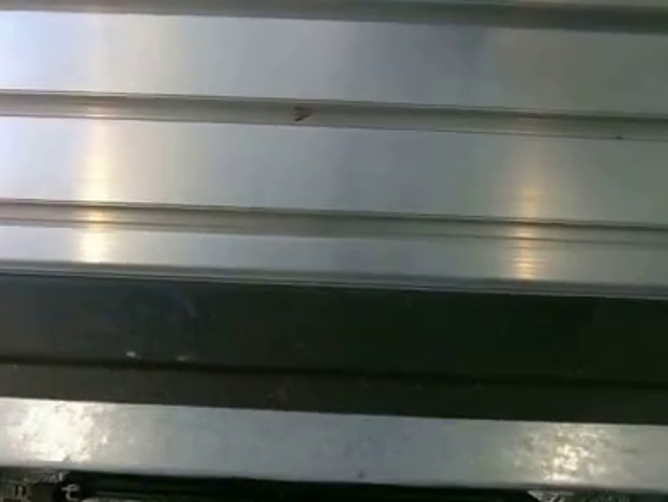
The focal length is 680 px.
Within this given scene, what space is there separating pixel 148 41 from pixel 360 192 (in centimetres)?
9.3

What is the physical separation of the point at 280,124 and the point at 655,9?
142 millimetres

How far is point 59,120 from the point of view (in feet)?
0.77

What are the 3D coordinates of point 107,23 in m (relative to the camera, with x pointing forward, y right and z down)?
(0.238, -0.081, -0.081)

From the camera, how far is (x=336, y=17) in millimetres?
249

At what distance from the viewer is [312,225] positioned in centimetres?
24.2

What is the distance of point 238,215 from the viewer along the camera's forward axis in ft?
0.79

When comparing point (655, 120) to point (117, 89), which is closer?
point (117, 89)

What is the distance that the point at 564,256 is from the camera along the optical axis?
0.813 ft

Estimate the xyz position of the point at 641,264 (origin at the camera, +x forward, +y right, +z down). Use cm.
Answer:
(24.9, 10.7, 0.5)

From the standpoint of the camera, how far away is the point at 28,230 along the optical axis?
0.23m

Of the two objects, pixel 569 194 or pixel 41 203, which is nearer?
pixel 41 203

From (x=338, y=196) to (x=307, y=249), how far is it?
23 millimetres

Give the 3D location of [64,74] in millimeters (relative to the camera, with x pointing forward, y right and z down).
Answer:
(235, -96, -63)

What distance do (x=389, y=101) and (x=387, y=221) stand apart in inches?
1.67

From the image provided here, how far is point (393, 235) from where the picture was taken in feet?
0.80

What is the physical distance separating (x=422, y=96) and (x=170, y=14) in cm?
9.5

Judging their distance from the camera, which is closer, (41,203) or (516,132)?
(41,203)

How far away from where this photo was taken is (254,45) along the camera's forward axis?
0.24 metres

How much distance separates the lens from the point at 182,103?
0.24m

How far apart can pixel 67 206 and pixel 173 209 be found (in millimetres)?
38
